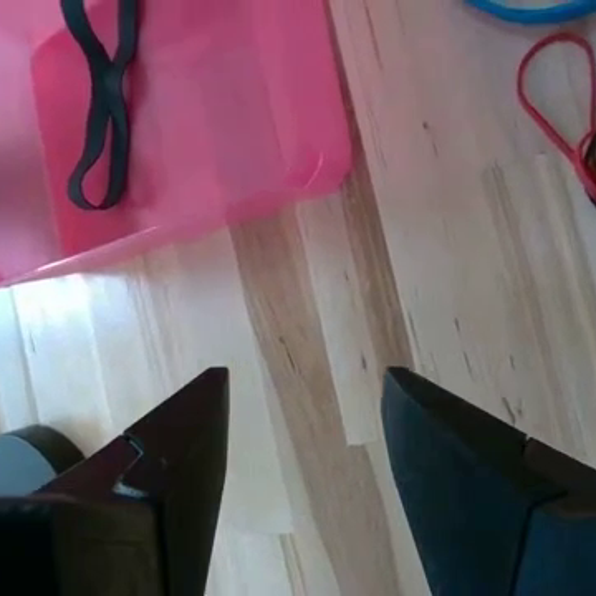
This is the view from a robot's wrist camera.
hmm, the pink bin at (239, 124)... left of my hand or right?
left
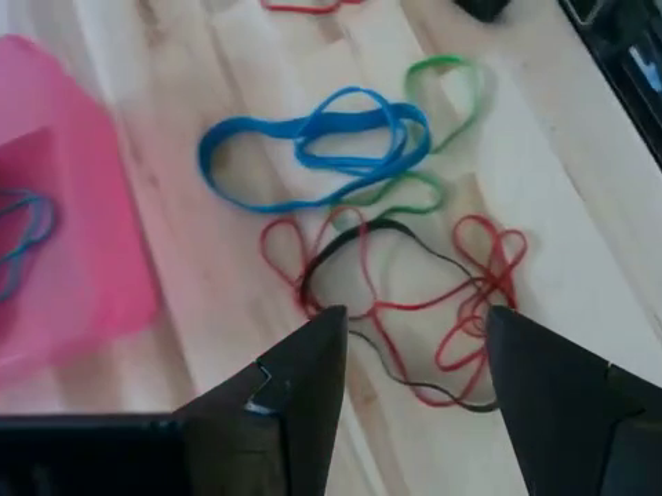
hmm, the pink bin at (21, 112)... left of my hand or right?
left
